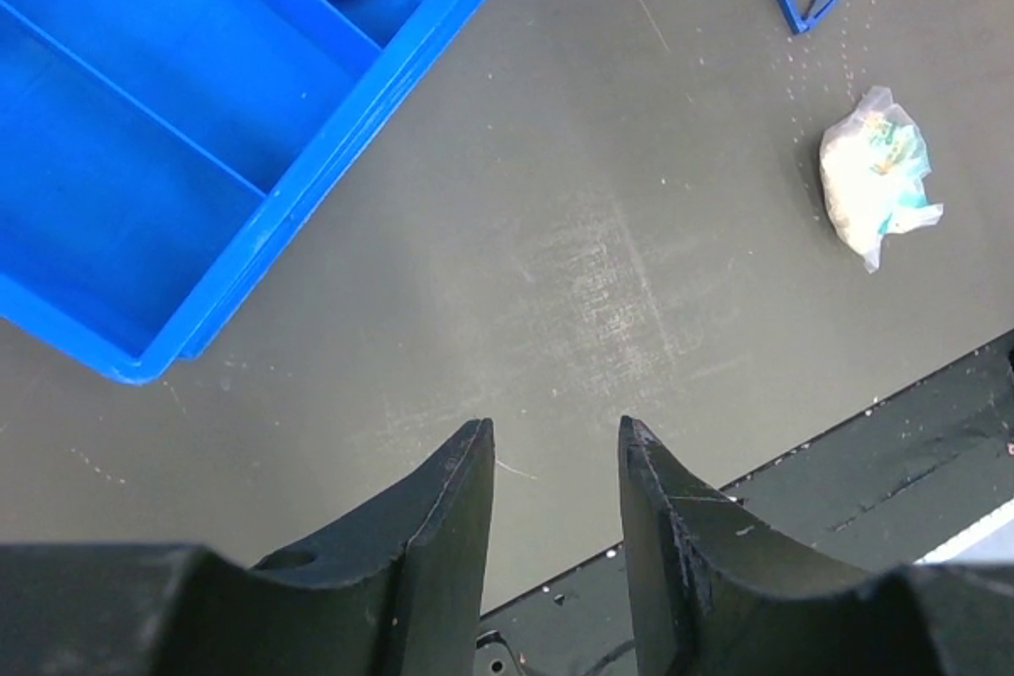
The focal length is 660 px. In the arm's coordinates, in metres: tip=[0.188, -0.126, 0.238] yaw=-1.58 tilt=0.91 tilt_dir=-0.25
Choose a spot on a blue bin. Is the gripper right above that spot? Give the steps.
Blue bin: at (136, 164)
Spot straight below the gripper: (441, 387)
Error right in the image ≈ -0.149 m
Error up in the image ≈ 0.112 m
Image right, in the arm's axes = (cos(yaw), sin(yaw)) = (cos(-1.58), sin(-1.58)) = (-0.009, -1.000)
Image up, in the arm's axes = (-sin(yaw), cos(yaw)) = (1.000, -0.009)
Move = error right × image right + error up × image up = -0.149 × (-0.009, -1.000) + 0.112 × (1.000, -0.009) = (0.113, 0.148) m
New position = tip + move = (0.188, -0.126) + (0.113, 0.148) = (0.301, 0.022) m
Distance to move = √(0.113² + 0.148²) = 0.186 m
Lined up (within 0.02 m)? 0.186 ≥ 0.02, so no
